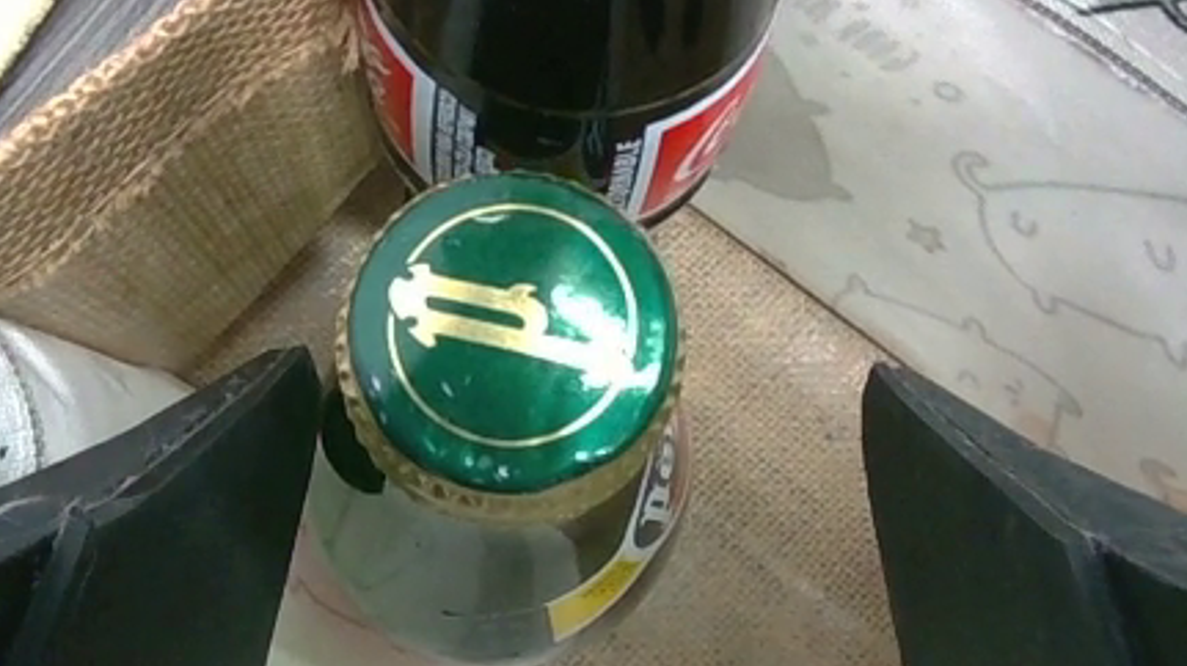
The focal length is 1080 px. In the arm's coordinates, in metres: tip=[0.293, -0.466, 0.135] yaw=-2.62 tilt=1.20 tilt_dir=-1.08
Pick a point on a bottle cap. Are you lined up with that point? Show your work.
Bottle cap: pixel (508, 361)
Where the gripper would land if lowered straight down: (587, 381)
Offset right in the image ≈ -0.012 m
Offset up in the image ≈ -0.006 m
Image right, in the arm's axes = (cos(yaw), sin(yaw)) = (cos(-2.62), sin(-2.62)) = (-0.867, -0.498)
Image up, in the arm's axes = (-sin(yaw), cos(yaw)) = (0.498, -0.867)
Move = offset right × image right + offset up × image up = -0.012 × (-0.867, -0.498) + (-0.006) × (0.498, -0.867) = (0.007, 0.011) m
New position = tip + move = (0.293, -0.466) + (0.007, 0.011) = (0.300, -0.455) m
Length of the move = √(0.007² + 0.011²) = 0.013 m
Lined up (within 0.02 m)? 0.013 < 0.02, so yes
